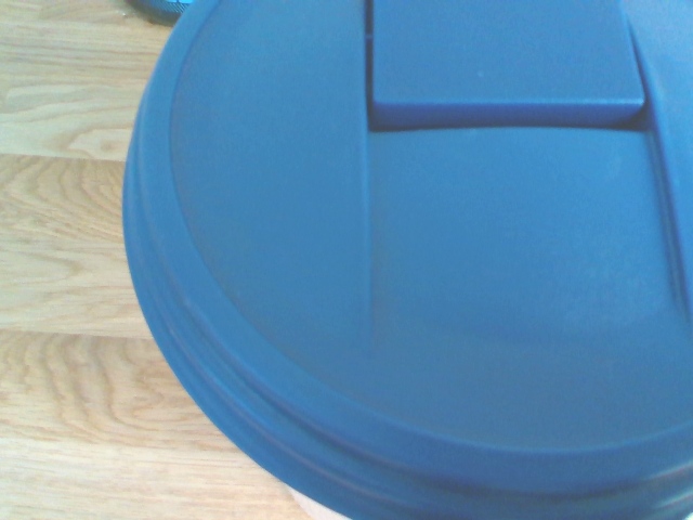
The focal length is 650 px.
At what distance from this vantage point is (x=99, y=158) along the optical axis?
0.40 metres

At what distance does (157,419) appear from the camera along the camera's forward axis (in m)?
0.33

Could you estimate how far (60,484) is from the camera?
31.1 cm

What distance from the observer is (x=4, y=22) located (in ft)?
1.47

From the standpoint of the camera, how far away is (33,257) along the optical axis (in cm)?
36.6

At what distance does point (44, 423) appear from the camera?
1.064 ft

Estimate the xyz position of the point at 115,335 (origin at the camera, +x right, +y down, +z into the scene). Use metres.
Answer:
(-0.122, 0.043, 0.346)

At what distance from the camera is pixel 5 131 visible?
1.328 feet

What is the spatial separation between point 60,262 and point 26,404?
79 millimetres

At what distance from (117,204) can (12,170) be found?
69 mm

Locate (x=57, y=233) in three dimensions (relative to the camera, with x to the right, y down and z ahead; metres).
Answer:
(-0.163, -0.011, 0.373)

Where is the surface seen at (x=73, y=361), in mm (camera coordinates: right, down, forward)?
(-141, 55, 339)

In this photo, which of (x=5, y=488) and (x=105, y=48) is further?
(x=105, y=48)

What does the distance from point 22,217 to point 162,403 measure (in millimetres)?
142

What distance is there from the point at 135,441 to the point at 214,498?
48mm

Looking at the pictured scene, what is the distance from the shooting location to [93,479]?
31.3 centimetres

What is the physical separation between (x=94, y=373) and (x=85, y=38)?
0.23 m

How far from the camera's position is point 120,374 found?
0.34 metres

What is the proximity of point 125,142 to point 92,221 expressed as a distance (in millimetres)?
57

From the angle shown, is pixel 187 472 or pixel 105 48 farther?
pixel 105 48
